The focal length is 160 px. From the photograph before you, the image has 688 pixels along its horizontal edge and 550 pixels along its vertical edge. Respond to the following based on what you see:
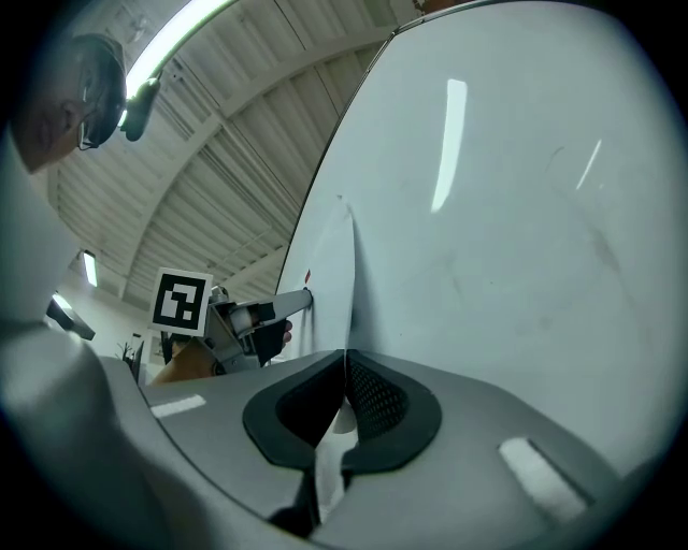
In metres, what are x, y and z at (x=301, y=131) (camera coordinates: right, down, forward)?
(-0.333, -1.088, 1.000)

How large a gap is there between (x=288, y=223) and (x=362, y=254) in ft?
5.833

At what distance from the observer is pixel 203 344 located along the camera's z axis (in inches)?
4.52

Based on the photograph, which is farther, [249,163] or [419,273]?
[249,163]

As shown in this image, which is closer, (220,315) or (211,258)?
(220,315)

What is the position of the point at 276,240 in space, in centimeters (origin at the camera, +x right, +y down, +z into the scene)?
(-81.6, -38.7, 185.0)

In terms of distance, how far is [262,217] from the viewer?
156.0cm

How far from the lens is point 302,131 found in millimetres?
1001

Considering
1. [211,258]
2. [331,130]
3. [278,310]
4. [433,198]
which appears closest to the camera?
[433,198]

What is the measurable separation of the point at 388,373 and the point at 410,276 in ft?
0.198

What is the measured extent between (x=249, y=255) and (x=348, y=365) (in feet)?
7.358

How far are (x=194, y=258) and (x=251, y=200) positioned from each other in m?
1.277

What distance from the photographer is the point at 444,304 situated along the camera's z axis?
0.084m

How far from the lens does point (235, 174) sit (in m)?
1.122

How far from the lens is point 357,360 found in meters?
0.089

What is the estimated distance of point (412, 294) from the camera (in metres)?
0.093

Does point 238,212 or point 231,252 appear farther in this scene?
point 231,252

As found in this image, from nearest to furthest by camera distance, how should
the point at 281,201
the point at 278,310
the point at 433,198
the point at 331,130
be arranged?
the point at 433,198 < the point at 278,310 < the point at 331,130 < the point at 281,201

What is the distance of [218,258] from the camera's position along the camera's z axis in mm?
1833

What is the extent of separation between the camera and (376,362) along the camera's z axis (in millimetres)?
85

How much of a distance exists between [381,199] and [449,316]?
10.1 centimetres

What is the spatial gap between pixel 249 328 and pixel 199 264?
2566 mm

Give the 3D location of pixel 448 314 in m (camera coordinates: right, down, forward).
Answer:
(0.058, 0.024, 0.080)
